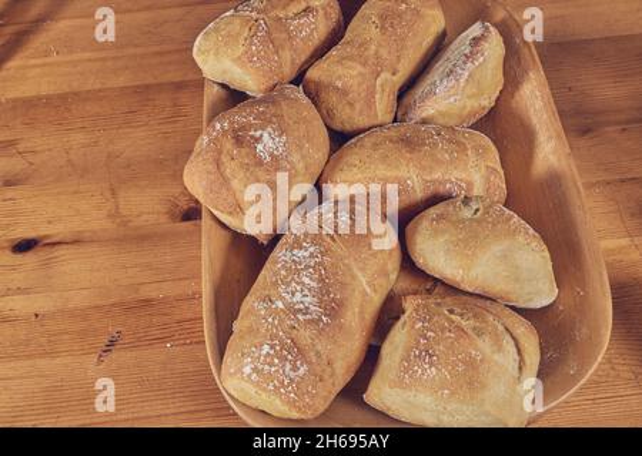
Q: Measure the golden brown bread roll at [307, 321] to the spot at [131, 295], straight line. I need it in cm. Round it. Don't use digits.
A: seventeen centimetres
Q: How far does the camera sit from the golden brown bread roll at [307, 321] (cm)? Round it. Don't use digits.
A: sixty centimetres
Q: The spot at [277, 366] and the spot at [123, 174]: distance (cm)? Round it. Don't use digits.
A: twenty-six centimetres
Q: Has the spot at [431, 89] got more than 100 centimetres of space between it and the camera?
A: nope
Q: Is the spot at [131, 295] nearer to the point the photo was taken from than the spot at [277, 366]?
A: nope
